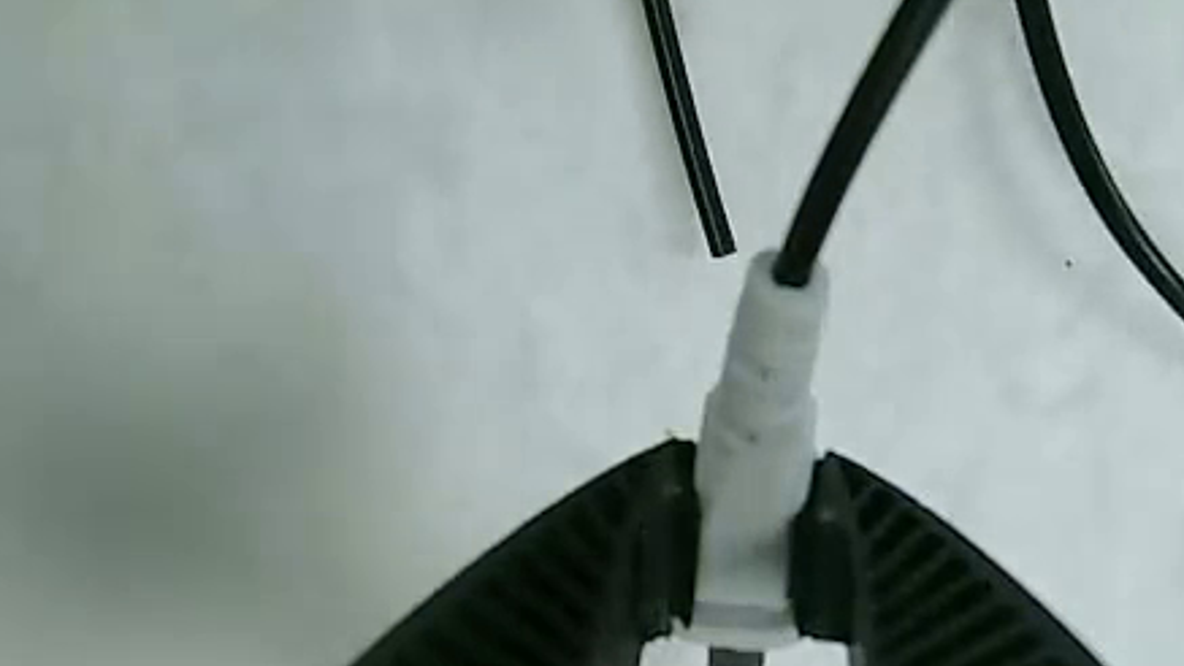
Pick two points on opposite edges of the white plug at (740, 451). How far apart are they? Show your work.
True size ~ 1.3 cm
Edge pixels: (696, 447), (818, 459)
Apparent size = sqrt((818 - 696)**2 + (459 - 447)**2) = 123 px
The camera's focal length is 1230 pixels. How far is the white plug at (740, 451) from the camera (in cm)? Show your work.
Distance from the camera = focal length * true size / apparent size = 1230 * 1.3 / 123 = 13.0 cm
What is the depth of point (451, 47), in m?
0.219
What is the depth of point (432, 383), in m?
0.239
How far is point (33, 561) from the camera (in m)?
0.251
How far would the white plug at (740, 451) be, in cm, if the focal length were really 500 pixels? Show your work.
Distance from the camera = focal length * true size / apparent size = 500 * 1.3 / 123 = 5.3 cm
